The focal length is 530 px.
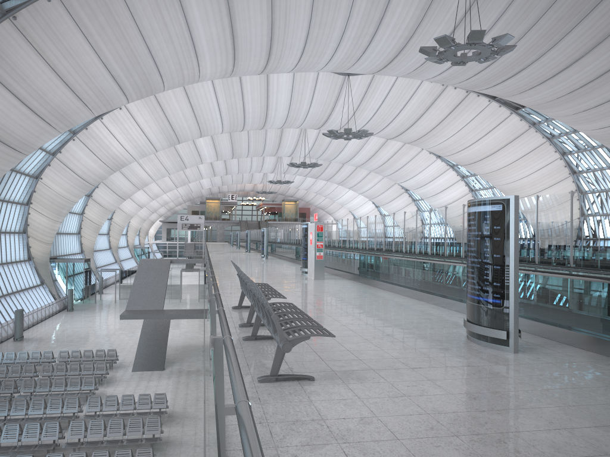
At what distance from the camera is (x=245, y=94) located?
4248cm

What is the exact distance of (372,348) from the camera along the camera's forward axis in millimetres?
6431

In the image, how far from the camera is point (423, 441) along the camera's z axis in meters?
3.52

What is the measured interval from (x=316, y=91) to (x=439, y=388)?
40830 mm

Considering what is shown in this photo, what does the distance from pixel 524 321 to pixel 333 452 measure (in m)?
5.37

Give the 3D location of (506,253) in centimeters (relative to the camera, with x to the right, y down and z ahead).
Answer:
(242, 30, 635)

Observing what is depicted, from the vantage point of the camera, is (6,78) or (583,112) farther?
(583,112)

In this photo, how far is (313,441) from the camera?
350 cm

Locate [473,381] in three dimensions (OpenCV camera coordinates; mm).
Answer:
(1602, 1454, 5027)

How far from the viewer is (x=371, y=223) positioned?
66.1ft

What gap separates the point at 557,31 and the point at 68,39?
79.9ft

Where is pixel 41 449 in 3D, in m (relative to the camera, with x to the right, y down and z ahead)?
(-7.26, 6.11, 14.58)

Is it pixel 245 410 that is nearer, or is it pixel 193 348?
pixel 245 410

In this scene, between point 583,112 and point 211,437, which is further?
point 583,112

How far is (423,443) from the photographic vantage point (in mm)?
3482

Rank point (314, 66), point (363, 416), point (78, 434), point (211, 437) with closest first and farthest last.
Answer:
point (211, 437)
point (363, 416)
point (78, 434)
point (314, 66)

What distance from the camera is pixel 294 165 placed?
57.7m

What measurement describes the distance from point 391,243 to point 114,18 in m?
15.9

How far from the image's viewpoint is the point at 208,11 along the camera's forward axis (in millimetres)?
24607

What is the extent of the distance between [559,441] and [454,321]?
514 centimetres

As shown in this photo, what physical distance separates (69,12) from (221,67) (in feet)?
29.6

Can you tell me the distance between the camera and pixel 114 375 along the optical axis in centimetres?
2378

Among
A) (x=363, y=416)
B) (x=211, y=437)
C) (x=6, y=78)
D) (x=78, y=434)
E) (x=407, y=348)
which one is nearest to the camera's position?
(x=211, y=437)
